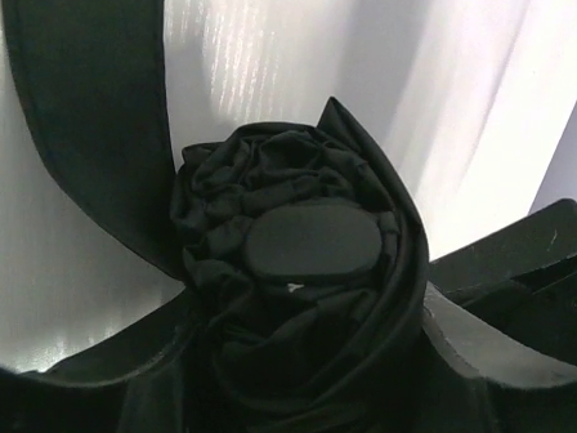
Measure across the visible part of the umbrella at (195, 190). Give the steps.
True size ≈ 5.8 cm
Edges: (112, 235), (347, 111)
Apparent size = √((347 - 112)² + (235 - 111)²) = 266 px
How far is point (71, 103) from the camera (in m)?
0.092
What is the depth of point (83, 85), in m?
0.092
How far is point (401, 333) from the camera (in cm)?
8.7
